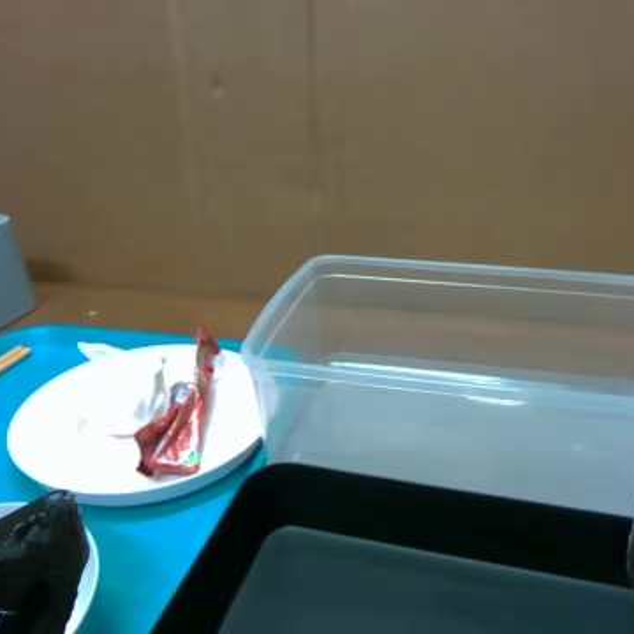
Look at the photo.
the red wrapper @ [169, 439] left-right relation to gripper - Left.
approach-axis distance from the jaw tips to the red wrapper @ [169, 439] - 9.6 inches.
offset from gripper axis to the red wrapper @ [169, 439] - 5.0 inches left, 6.6 inches down.
